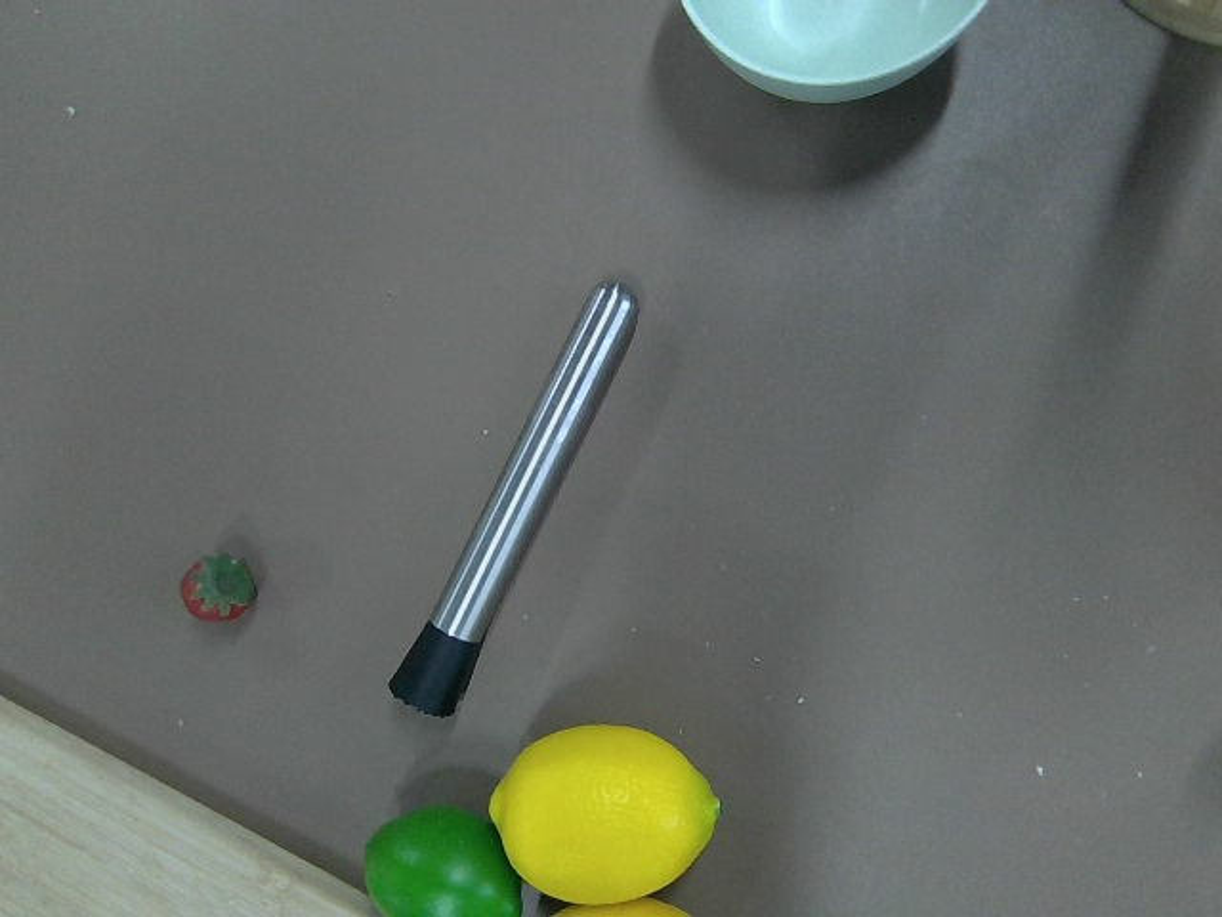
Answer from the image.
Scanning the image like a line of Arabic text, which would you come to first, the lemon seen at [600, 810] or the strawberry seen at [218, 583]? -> the lemon
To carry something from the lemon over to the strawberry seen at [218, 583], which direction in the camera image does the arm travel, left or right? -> left
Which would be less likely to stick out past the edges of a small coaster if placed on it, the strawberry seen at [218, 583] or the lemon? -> the strawberry
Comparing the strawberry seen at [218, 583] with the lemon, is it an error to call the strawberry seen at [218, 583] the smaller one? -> no
